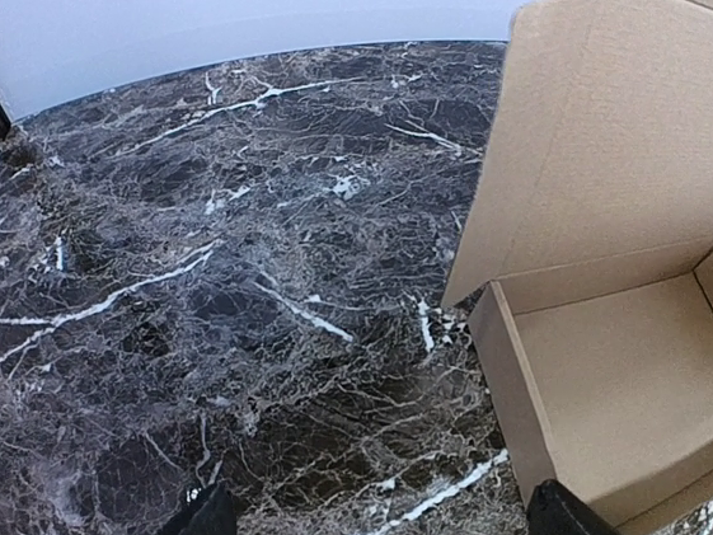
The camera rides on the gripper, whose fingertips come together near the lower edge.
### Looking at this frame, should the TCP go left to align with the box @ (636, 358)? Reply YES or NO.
NO.

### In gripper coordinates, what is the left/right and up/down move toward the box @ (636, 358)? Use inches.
Right: 8.0in and down: 3.8in.

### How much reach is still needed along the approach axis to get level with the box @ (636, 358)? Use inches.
Roughly 7.5in.

